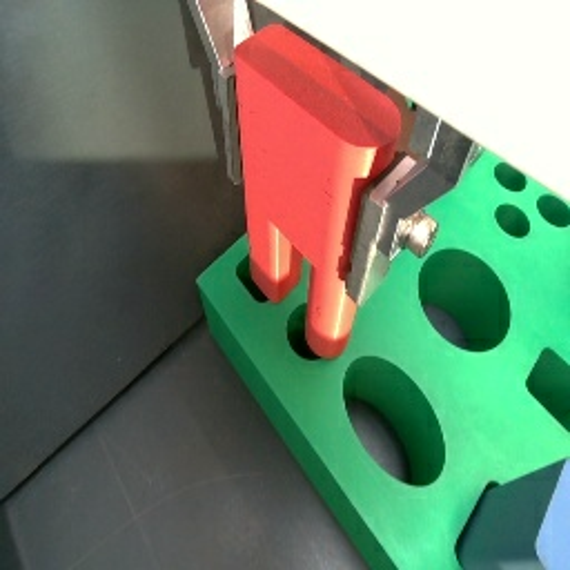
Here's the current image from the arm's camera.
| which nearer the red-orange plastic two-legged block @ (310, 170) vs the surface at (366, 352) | the red-orange plastic two-legged block @ (310, 170) |
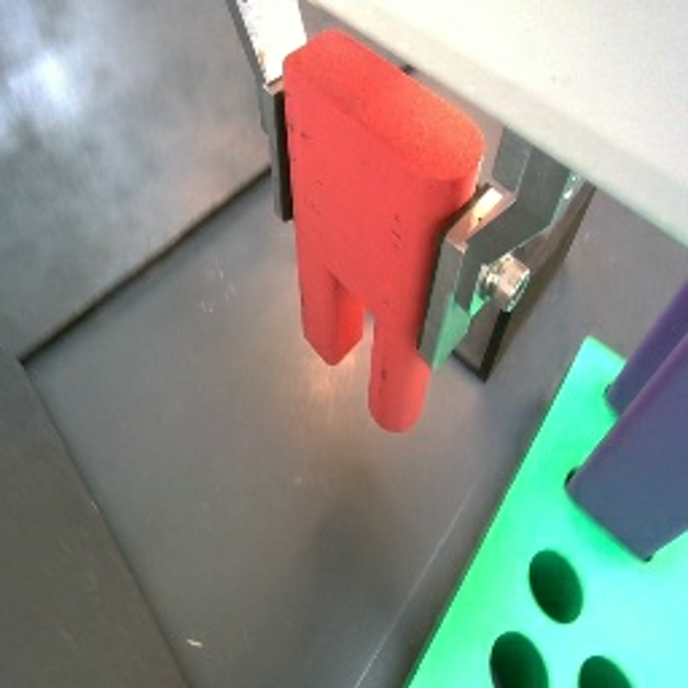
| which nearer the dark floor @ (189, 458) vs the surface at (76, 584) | the surface at (76, 584) |
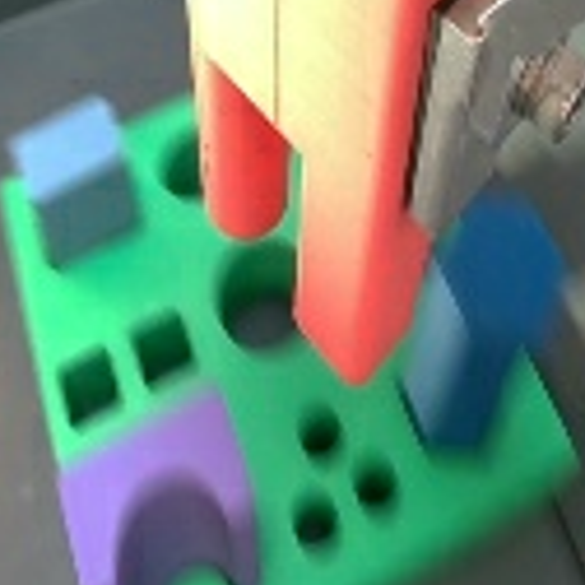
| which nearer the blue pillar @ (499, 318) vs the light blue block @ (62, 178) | the blue pillar |
